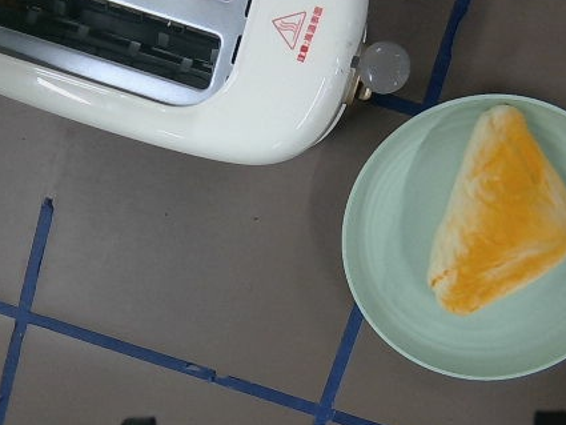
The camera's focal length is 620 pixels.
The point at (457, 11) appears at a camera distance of 41.2 centimeters.
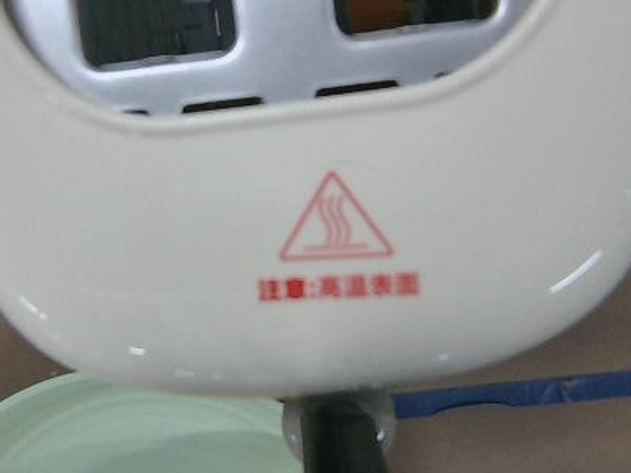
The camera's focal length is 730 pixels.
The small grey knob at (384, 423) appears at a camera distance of 16.4 centimeters.
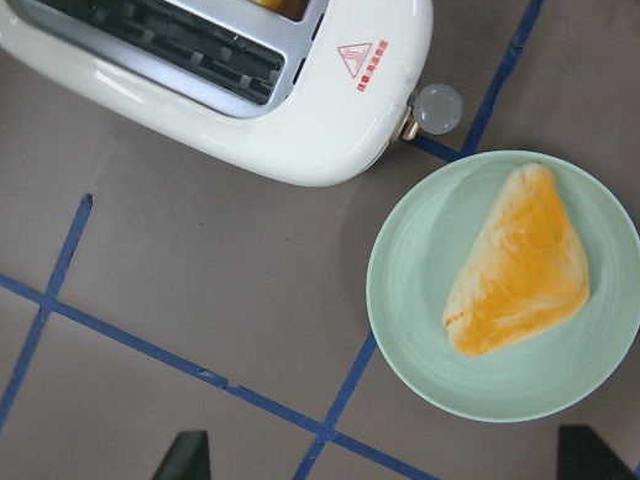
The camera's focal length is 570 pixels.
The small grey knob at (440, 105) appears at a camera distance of 27.5 centimeters.
